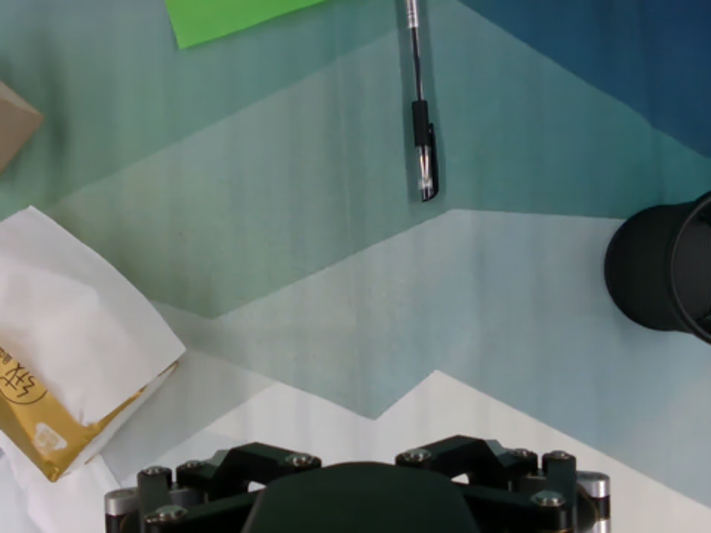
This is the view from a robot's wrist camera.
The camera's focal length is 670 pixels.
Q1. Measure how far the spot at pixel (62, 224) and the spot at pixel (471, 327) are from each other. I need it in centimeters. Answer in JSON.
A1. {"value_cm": 27.8}

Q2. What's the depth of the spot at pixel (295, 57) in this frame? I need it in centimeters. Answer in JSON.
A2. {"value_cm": 44.3}

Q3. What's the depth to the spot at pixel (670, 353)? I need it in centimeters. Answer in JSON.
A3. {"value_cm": 44.5}

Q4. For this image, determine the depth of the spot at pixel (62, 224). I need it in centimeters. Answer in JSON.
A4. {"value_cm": 44.4}

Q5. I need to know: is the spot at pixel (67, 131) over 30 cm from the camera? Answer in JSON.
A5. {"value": true}

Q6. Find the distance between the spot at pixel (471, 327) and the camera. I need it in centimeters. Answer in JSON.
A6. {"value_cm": 44.5}

